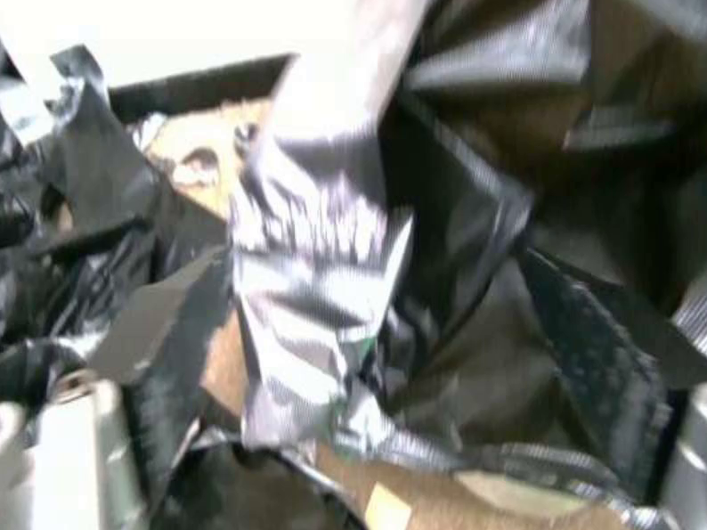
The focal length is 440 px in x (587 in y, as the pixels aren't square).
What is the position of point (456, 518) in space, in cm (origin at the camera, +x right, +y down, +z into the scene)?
(8.6, 15.9, 36.7)

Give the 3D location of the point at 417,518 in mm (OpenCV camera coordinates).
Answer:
(53, 161, 370)

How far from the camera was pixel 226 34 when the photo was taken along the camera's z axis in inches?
22.28

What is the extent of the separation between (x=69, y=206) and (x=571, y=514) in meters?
0.569

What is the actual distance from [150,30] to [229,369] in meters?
0.355

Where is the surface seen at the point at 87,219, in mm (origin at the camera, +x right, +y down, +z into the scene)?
(-306, -39, 483)

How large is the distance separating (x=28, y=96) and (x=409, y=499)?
618 mm

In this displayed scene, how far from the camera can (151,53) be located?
571 millimetres

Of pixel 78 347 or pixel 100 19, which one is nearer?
pixel 78 347

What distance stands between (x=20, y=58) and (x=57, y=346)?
0.388 meters

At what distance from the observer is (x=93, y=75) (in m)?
0.576

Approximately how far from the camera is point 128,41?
557 mm

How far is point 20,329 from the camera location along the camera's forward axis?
36.6 cm

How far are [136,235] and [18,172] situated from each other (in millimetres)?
181

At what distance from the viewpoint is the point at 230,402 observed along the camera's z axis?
0.429 meters

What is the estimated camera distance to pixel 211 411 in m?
0.395

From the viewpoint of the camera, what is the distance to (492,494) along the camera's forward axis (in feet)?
1.169

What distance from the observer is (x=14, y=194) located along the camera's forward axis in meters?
0.453

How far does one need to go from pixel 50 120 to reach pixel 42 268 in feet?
0.830

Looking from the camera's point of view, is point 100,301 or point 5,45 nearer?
point 100,301

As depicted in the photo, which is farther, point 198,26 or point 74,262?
point 198,26
